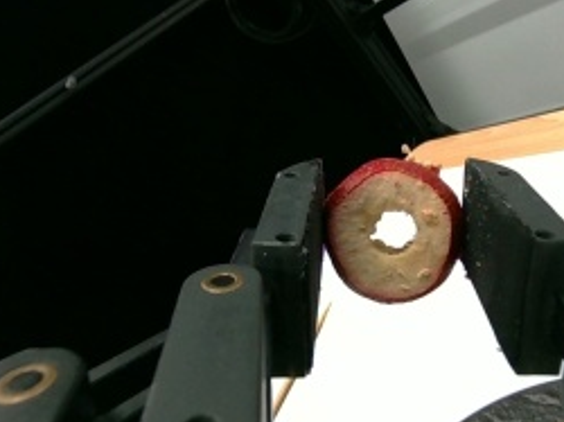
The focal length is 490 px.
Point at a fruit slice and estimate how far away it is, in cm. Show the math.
Pixel: (389, 271)
Edge pixels: (393, 159), (393, 301)
Apparent size = 301 - 159 = 142 px
Real size ≈ 3.0 cm
Depth = focal length · real size / apparent size = 490 · 3.0 / 142 = 10.4 cm
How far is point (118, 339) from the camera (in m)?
1.150
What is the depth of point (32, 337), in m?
1.060
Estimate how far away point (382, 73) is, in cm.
149.7
